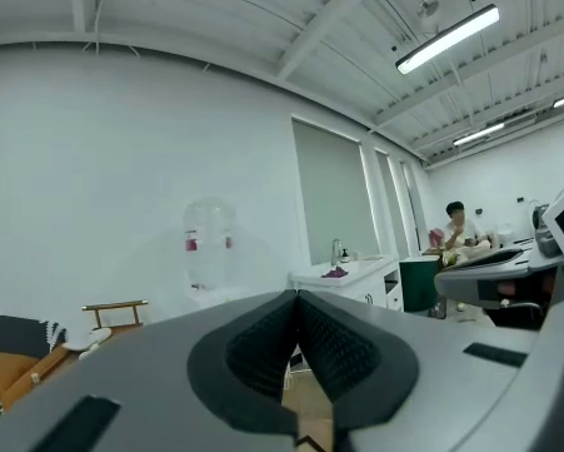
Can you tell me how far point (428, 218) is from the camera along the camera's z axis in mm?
3472

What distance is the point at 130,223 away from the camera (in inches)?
40.61

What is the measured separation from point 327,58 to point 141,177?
6.744 ft

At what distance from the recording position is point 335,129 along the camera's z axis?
2.261m

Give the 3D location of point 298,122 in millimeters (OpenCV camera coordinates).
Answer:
(183, -1213, 1989)

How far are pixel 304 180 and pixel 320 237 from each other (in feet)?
1.957

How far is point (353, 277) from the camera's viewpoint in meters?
1.238

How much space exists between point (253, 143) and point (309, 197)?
767mm

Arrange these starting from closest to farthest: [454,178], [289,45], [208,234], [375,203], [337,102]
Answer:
[208,234]
[289,45]
[337,102]
[375,203]
[454,178]

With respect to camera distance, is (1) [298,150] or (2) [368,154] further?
(2) [368,154]

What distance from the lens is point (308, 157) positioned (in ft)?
6.458

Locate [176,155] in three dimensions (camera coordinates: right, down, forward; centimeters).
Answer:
(-77.0, -48.5, 121.5)

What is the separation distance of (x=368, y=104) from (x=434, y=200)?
3.404 meters

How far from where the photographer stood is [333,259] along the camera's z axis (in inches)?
70.87

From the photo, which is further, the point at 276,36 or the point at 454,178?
the point at 454,178

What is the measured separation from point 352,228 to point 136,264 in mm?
2113

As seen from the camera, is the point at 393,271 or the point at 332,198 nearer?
the point at 393,271

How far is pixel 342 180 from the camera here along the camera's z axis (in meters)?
2.249

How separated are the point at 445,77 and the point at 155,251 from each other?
361.9 cm

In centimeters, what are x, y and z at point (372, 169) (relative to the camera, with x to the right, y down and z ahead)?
(138.0, -83.6, 260.8)

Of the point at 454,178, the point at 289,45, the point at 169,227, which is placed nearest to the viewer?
the point at 169,227

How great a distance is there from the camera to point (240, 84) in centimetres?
156.3

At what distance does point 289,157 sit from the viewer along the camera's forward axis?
175.8 centimetres
